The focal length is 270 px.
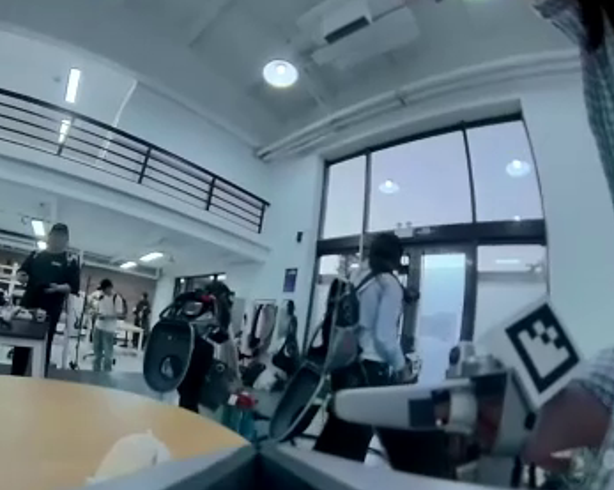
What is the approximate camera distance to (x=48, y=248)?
174.7 cm

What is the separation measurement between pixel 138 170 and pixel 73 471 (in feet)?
13.958

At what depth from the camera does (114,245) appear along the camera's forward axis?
159.15 inches

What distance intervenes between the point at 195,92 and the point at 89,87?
173.4 cm

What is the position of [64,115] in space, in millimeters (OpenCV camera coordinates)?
(-3181, -2083, 2790)

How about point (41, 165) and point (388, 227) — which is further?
point (388, 227)

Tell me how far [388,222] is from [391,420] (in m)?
4.458

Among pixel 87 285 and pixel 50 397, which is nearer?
pixel 50 397

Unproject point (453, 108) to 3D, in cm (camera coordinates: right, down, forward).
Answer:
(217.7, -205.4, 383.7)

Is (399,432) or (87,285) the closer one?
(399,432)

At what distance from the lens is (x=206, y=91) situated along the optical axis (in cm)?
442.9

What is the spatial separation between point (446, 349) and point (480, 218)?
180.7cm

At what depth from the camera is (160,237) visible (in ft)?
13.206

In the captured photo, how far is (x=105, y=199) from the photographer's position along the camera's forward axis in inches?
117.25

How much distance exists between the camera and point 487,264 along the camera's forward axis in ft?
11.235

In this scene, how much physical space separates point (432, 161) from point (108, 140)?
4795 mm

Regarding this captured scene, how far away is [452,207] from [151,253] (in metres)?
5.006

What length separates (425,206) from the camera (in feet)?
13.568

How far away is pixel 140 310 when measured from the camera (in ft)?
14.393

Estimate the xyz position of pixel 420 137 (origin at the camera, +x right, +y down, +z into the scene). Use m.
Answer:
(1.887, -1.821, 4.502)

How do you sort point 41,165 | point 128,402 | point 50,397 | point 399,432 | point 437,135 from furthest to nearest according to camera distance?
point 437,135 → point 41,165 → point 128,402 → point 50,397 → point 399,432

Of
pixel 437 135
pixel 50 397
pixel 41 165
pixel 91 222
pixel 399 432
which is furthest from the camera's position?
pixel 437 135

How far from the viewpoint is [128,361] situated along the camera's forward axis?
3276 mm
